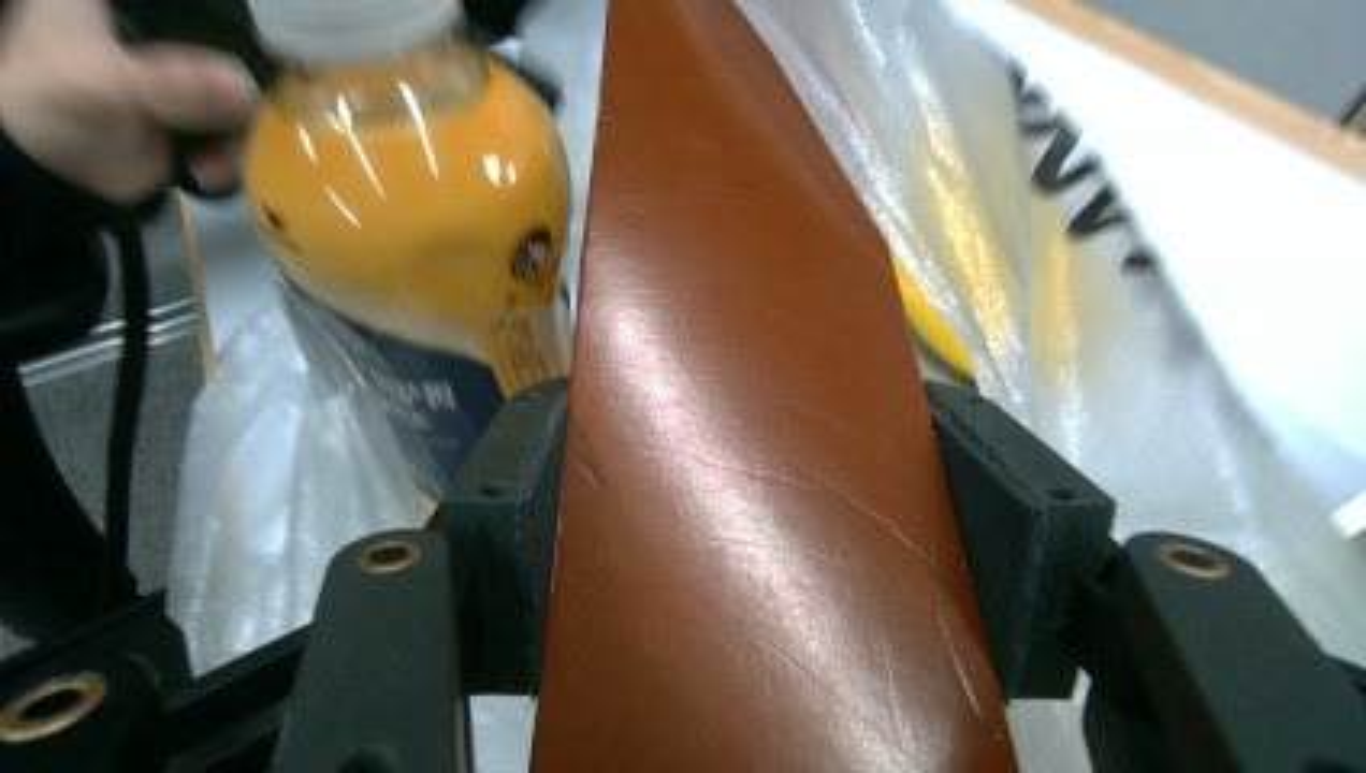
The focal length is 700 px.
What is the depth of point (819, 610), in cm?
7.7
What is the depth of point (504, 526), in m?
0.070
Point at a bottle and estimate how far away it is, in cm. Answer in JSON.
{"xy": [404, 178], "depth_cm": 11.5}
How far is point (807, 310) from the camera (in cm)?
10.4
